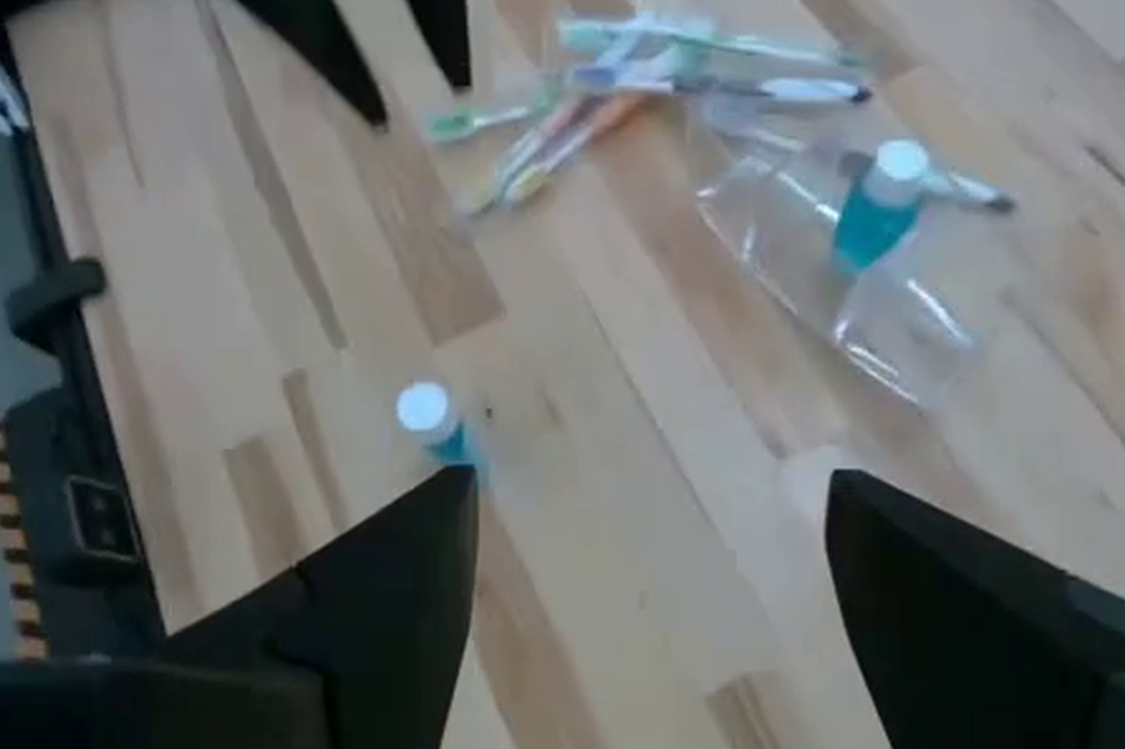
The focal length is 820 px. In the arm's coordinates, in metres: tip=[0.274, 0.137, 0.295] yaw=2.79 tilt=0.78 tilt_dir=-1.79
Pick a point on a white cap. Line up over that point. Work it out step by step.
White cap: at (896, 170)
Going straight down, the gripper lands at: (682, 660)
Gap right in the image ≈ 0.108 m
Gap up in the image ≈ 0.200 m
Image right, in the arm's axes = (cos(yaw), sin(yaw)) = (cos(2.79), sin(2.79)) = (-0.939, 0.344)
Image up, in the arm's axes = (-sin(yaw), cos(yaw)) = (-0.344, -0.939)
Move = gap right * image right + gap up * image up = 0.108 * (-0.939, 0.344) + 0.200 * (-0.344, -0.939) = (-0.170, -0.151) m
New position = tip + move = (0.274, 0.137) + (-0.170, -0.151) = (0.104, -0.014) m
Length of the move = sqrt((-0.170)^2 + (-0.151)^2) = 0.227 m
Already lined up (within 0.02 m)? 0.227 >= 0.02, so no
